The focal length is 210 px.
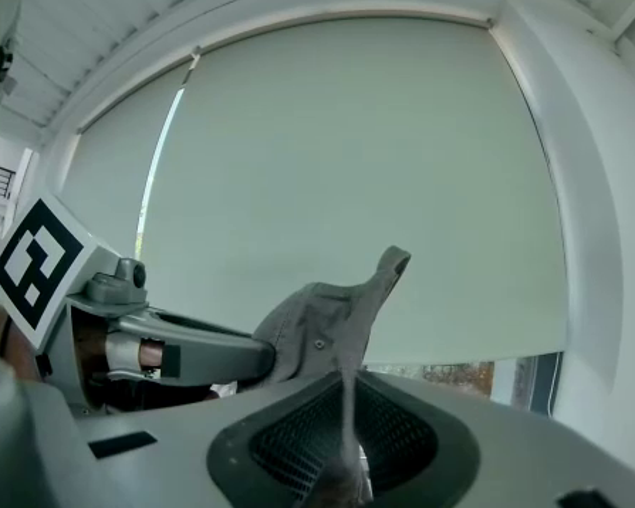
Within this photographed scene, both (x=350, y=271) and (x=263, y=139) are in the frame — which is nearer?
(x=350, y=271)

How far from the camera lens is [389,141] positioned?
2.190 ft

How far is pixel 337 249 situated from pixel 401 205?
0.793ft

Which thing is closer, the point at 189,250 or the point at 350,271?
the point at 350,271

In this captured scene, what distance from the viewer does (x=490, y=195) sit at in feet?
1.85

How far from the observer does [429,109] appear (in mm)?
655

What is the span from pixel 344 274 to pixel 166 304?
72.5 centimetres

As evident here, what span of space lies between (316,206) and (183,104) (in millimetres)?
1022

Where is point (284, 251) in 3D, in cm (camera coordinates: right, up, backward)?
(-10.5, 0.7, -68.8)

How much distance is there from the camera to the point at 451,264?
0.56 metres

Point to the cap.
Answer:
[323, 315]

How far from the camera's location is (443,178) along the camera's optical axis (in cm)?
60.8

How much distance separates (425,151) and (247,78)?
0.89m

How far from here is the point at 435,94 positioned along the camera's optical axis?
2.166ft

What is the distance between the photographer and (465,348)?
20.09 inches

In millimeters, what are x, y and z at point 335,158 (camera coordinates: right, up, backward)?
(57, 326, -700)

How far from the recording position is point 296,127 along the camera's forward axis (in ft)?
2.49

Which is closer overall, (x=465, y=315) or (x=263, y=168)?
(x=465, y=315)
